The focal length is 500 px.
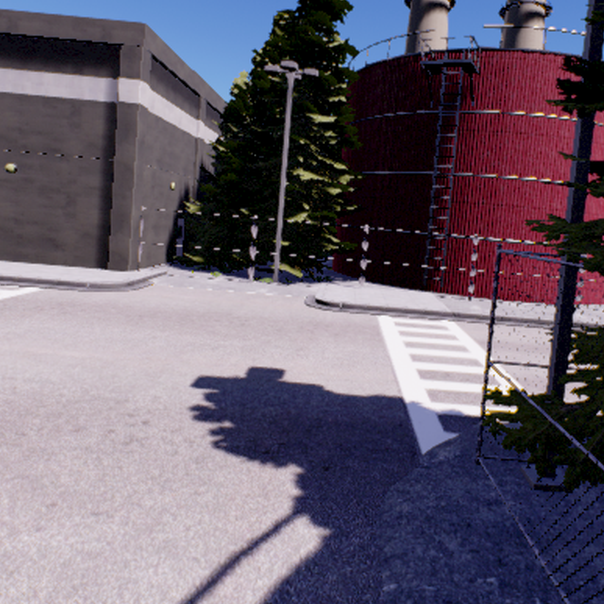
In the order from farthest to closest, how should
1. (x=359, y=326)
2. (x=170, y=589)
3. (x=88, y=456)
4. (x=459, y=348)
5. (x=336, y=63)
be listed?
(x=336, y=63), (x=359, y=326), (x=459, y=348), (x=88, y=456), (x=170, y=589)

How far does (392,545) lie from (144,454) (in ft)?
12.0

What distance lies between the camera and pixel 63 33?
21.9 metres

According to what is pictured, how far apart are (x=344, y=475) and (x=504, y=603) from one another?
107 inches

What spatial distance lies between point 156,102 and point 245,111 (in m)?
4.45

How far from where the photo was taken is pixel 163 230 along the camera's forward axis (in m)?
27.5

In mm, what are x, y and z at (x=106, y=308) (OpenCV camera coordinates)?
(-6078, 98, 16773)

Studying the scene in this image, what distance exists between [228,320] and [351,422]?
8.06 meters

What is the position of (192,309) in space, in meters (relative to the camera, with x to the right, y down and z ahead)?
(-3.57, 0.17, 17.39)

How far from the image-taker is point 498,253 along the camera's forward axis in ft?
21.9

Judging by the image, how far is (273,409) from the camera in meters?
9.19

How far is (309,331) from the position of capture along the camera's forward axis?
15278 millimetres

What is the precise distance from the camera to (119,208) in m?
23.0

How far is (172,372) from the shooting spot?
10919mm

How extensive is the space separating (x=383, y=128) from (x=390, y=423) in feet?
69.2

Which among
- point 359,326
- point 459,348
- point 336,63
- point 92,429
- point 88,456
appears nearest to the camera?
point 88,456

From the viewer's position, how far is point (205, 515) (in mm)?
6069

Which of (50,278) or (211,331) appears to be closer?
(211,331)

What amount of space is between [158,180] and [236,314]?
40.0 ft

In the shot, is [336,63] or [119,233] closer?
[119,233]

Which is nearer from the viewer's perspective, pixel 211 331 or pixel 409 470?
pixel 409 470

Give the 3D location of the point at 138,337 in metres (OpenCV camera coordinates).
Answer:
(-4.08, 0.83, 13.45)

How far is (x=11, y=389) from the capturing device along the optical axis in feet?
31.4
